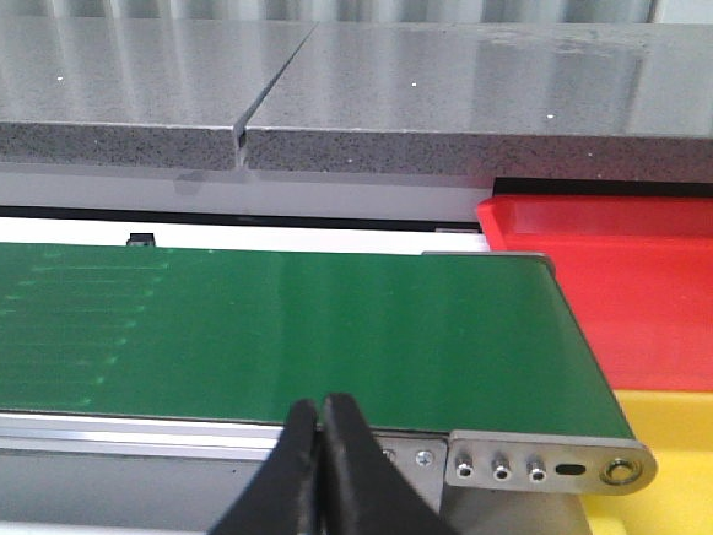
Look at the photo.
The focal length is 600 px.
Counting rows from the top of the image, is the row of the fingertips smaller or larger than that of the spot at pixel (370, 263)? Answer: Larger.
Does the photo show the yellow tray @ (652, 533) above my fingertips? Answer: No.
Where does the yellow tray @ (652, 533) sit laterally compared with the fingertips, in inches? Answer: Right 6.0 in.
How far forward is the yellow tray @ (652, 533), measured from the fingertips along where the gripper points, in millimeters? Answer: Approx. 127 mm.
